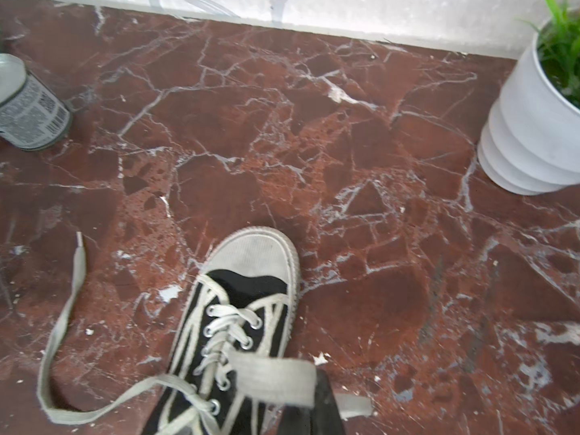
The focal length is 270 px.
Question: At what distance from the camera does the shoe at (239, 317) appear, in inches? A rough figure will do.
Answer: Looks like 9 inches.

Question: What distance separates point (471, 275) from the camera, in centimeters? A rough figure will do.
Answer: It's 26 centimeters away.

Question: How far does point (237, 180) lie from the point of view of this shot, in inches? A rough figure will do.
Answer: The camera is 13 inches from point (237, 180).

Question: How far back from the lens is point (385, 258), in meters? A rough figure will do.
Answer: It's about 0.27 meters away.

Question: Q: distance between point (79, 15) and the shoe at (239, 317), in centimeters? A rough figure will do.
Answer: roughly 52 centimeters

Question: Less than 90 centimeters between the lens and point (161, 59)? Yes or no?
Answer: yes

